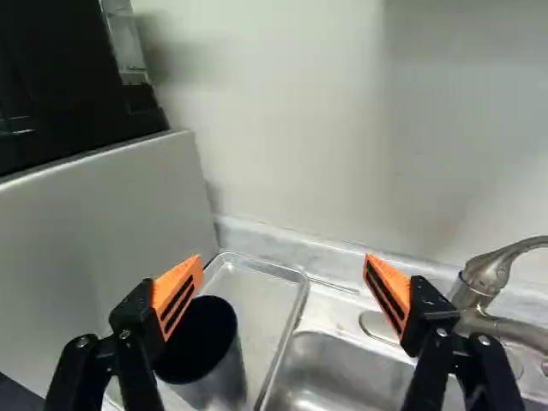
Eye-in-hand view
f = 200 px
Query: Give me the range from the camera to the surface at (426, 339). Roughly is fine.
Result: 10 cm.
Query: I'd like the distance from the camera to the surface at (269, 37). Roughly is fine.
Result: 33 cm.
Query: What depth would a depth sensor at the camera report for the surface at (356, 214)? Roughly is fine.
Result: 41 cm.
